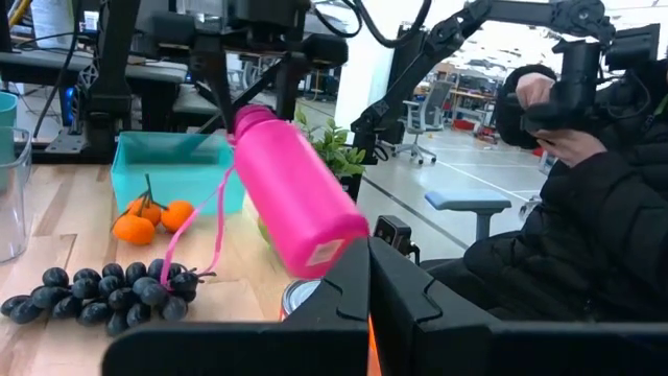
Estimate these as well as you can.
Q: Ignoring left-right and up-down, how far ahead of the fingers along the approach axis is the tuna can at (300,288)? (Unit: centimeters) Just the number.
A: 17.4
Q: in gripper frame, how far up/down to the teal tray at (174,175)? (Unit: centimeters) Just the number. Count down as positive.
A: 8.3
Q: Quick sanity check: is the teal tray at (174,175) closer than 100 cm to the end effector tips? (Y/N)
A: Y.
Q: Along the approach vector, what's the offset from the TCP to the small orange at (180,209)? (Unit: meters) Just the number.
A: 0.310
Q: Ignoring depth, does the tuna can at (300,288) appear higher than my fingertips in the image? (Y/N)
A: N.
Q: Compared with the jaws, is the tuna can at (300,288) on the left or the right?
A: left
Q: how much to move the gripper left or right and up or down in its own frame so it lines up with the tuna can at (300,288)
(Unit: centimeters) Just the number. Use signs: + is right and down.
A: (-4.6, 14.2)
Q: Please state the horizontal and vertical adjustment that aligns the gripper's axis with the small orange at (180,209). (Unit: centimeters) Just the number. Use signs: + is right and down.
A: (-21.7, 11.8)
